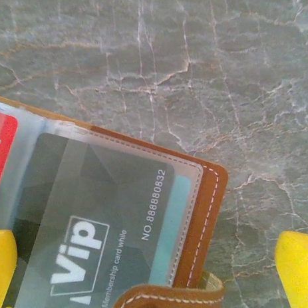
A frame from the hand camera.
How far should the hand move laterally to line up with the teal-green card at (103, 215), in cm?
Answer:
Just about 1.6 centimeters left.
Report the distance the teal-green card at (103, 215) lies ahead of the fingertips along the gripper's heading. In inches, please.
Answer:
0.2 inches or so.
